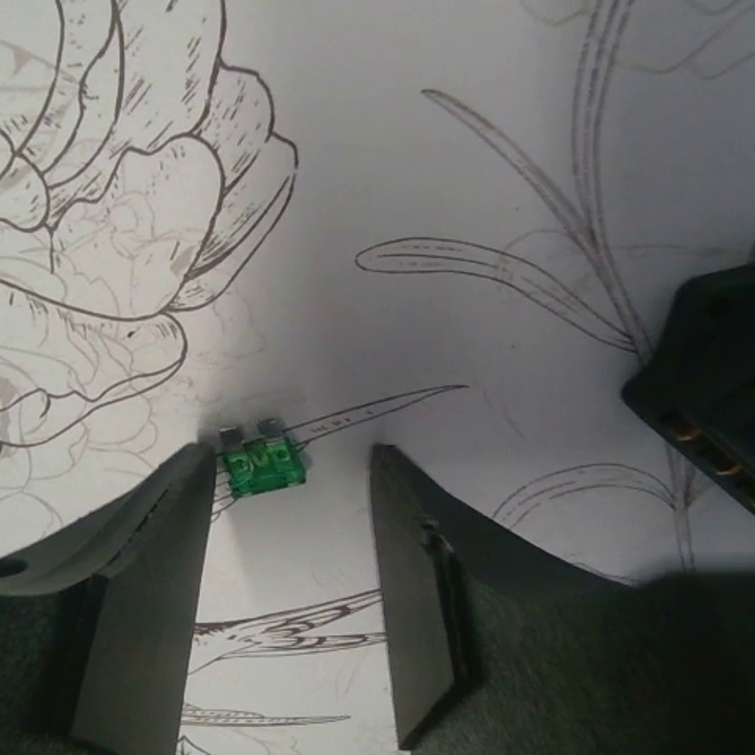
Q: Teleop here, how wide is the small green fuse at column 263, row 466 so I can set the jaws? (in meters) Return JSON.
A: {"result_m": 0.019}
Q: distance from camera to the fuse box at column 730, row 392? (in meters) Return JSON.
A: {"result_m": 0.120}
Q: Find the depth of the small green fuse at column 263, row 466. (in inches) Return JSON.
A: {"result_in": 5.9}
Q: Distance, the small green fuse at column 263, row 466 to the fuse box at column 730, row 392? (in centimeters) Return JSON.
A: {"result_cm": 9.9}
